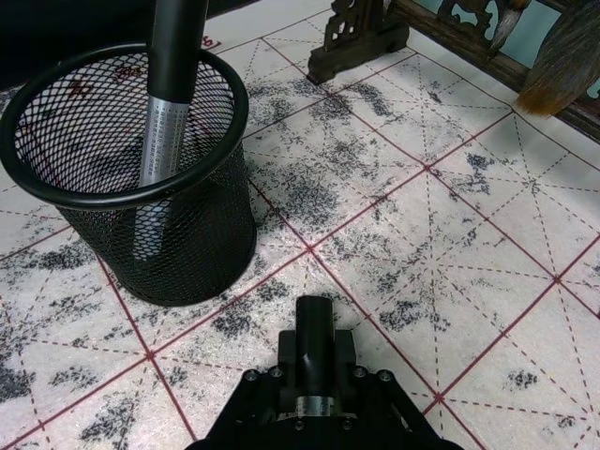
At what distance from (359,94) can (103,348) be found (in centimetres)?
24.3

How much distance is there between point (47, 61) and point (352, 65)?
0.253m

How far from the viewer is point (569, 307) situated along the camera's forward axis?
197 millimetres

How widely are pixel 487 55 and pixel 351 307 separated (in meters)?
0.170

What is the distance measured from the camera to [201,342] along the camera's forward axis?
0.184 meters

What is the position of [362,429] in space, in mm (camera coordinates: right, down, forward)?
(18, 57, 102)

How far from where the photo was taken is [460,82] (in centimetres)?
29.9

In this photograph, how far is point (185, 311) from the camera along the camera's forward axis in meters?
0.192

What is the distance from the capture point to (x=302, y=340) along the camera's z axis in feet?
0.500

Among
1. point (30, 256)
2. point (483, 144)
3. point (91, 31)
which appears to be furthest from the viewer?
point (91, 31)

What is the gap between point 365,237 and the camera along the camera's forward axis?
21.8cm

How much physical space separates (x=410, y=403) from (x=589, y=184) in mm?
218

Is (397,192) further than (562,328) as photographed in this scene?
Yes

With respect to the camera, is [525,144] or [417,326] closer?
[417,326]

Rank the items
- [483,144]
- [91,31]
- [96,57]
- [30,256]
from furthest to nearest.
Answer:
[91,31] > [483,144] > [30,256] > [96,57]

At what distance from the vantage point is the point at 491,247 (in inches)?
8.47

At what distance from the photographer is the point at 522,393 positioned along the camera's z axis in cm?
17.4

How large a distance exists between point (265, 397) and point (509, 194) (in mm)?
201

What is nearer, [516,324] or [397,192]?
[516,324]

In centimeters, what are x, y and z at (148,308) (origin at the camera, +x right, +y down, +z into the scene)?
(-7.8, 4.4, 19.2)

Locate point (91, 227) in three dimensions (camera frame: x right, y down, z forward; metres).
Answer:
(-0.074, 0.001, 0.132)

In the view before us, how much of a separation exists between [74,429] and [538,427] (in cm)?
20.8

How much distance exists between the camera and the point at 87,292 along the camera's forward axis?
0.196 metres
